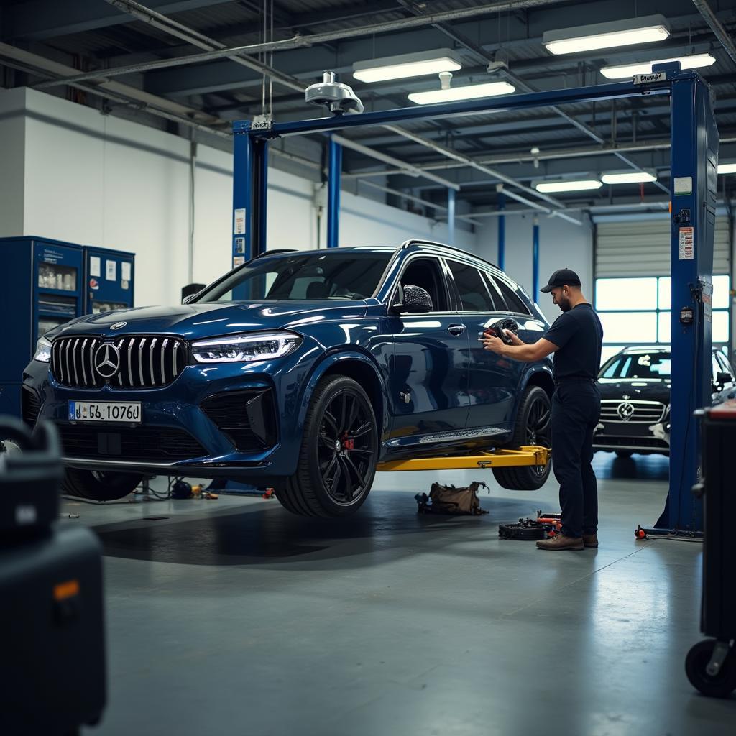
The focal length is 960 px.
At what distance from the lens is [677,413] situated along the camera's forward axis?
21.6 feet

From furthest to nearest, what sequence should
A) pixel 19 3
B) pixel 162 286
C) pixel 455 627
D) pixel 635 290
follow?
1. pixel 635 290
2. pixel 162 286
3. pixel 19 3
4. pixel 455 627

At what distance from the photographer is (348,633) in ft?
12.7

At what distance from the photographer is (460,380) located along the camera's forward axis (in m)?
6.73

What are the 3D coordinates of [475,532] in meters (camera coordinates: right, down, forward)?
(0.74, 1.14, 6.65)

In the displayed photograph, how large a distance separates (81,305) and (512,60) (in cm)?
803

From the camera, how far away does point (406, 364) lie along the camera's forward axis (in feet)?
20.2

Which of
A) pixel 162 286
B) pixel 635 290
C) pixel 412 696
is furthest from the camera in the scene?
pixel 635 290

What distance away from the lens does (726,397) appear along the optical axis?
10.7 meters

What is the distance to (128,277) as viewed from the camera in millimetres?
12031

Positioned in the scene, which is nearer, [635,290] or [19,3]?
[19,3]

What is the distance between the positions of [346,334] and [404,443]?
3.19 feet

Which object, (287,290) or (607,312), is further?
(607,312)

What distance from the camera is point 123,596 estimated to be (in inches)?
177

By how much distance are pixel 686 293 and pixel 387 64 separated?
656 cm

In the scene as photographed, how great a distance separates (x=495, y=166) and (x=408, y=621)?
19.7m

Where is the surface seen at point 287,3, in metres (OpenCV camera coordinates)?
(-1.10, -4.99, 13.16)

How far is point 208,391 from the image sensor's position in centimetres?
506

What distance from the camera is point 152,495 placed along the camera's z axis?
8562 mm

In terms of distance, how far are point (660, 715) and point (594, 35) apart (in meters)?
9.34

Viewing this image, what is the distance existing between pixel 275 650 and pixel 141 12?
356 inches

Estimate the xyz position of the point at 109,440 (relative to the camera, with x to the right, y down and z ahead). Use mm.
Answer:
(-1428, 399, 5305)

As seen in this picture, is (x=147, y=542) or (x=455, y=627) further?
(x=147, y=542)
